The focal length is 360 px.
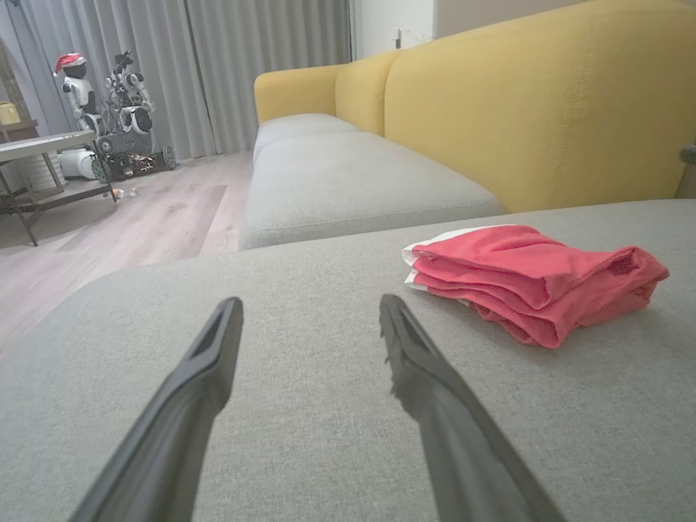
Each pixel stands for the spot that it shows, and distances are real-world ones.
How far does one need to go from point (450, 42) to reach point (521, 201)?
0.609 meters

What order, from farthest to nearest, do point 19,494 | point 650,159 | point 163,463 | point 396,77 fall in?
point 396,77
point 650,159
point 19,494
point 163,463

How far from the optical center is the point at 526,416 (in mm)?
241

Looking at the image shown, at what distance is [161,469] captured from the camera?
5.3 centimetres

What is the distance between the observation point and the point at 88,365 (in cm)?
29.8

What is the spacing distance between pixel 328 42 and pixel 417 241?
11.576 ft

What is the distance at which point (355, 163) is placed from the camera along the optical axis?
98.7cm

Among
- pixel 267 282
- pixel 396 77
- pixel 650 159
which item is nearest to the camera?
pixel 267 282

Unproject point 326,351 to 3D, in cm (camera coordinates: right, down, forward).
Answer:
(-1.8, 7.7, 29.5)

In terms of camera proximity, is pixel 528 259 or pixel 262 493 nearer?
pixel 262 493

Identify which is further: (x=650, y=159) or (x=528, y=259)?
(x=650, y=159)

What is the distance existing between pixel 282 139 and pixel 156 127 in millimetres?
2374

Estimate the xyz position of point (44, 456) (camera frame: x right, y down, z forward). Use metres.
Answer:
(-0.215, 0.139, 0.218)

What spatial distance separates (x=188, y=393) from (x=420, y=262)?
0.989 ft

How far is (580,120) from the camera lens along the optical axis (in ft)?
2.200

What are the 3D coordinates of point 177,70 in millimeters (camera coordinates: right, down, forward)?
(-1576, -1770, 3170)

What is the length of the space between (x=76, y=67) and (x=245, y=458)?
12.549ft

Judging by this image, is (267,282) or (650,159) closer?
(267,282)

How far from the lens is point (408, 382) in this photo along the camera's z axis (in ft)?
0.277

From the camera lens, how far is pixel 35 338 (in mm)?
354

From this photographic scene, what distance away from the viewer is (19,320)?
1.005m

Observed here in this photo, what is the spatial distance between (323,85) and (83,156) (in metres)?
2.085

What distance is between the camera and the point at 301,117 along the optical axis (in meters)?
2.499
